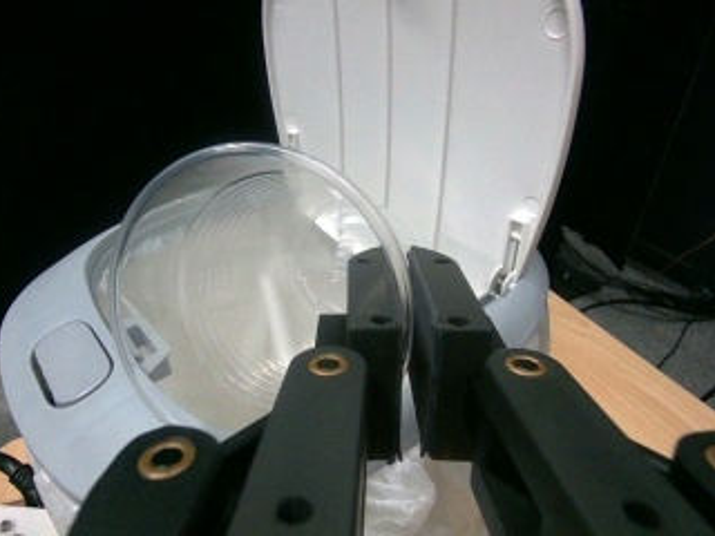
| raised white lid position in the image | [425, 123] |
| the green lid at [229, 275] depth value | green lid not found |
| the surface at [653, 237] camera range | 1389 mm |
| the surface at [380, 503] camera depth | 132 mm |
